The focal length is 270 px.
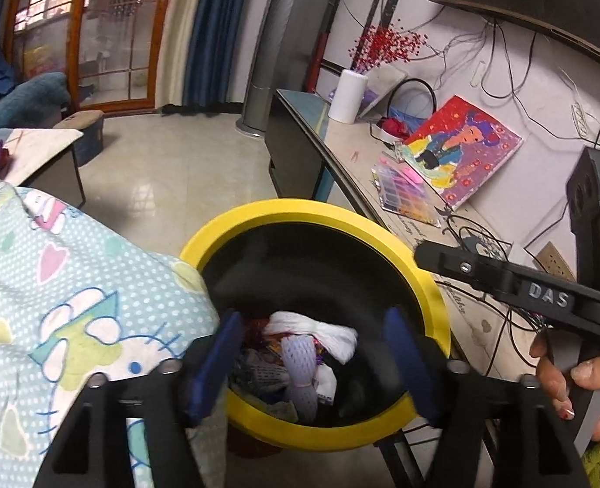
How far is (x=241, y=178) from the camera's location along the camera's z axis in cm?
125.3

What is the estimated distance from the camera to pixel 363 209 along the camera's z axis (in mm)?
556

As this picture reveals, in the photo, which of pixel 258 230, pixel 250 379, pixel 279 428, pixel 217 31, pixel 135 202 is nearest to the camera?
pixel 279 428

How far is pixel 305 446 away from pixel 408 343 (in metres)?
0.110

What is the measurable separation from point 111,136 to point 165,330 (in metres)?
1.838

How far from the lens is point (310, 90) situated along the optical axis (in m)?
1.594

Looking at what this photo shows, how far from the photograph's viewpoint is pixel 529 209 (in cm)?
49.9

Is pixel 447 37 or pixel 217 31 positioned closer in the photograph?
pixel 447 37

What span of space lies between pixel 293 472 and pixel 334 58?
191.9 centimetres

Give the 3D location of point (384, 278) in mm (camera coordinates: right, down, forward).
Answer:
(104, 42, 319)

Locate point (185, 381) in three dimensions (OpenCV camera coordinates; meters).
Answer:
(-0.036, 0.042, 0.070)

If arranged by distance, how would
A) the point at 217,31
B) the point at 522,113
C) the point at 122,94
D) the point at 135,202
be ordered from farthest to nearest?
the point at 122,94
the point at 217,31
the point at 135,202
the point at 522,113

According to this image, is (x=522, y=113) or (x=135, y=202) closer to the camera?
(x=522, y=113)

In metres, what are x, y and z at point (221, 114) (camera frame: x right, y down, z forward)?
(-0.605, -0.988, 1.823)

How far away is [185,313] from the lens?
0.140m

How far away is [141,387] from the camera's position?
67 mm

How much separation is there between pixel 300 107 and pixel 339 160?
43.4 centimetres

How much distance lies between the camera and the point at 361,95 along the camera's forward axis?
0.825m

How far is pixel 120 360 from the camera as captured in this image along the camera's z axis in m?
0.102

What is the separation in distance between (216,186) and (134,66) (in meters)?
1.510

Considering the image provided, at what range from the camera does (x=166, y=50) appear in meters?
1.277

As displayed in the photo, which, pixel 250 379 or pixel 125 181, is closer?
pixel 250 379

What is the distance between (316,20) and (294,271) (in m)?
1.660
